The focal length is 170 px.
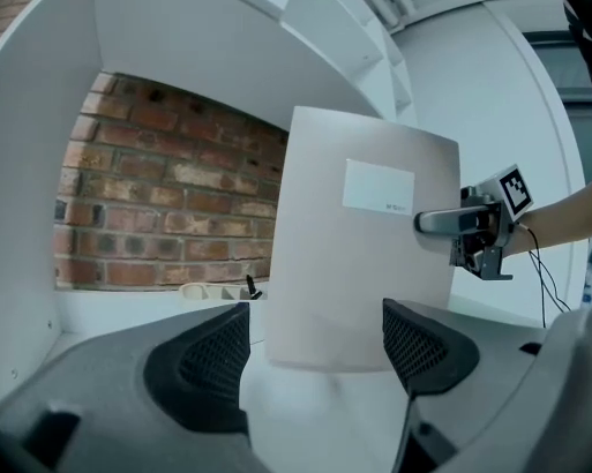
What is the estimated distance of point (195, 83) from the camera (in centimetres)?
25.7

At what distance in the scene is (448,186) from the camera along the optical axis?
0.17 meters

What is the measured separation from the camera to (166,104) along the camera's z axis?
0.30 metres

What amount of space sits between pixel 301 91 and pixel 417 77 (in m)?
0.94

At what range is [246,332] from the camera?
0.285 ft

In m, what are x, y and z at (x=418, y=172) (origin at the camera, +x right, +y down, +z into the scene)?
(0.146, -0.075, 0.171)

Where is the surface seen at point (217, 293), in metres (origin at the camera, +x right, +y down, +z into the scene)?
(-0.165, 0.121, 0.352)

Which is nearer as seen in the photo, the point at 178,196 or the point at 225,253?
the point at 178,196

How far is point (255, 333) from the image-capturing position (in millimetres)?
309

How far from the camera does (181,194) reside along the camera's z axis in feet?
1.20

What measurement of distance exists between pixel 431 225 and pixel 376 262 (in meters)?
0.07

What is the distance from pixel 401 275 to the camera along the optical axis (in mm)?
182

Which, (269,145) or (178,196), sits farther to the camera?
(269,145)

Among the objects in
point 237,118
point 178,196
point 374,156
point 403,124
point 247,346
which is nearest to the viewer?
point 247,346

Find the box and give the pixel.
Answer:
[356,257]

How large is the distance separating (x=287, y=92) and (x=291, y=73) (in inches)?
2.15

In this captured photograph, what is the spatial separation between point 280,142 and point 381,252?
48.0 cm

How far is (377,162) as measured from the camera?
0.17 meters
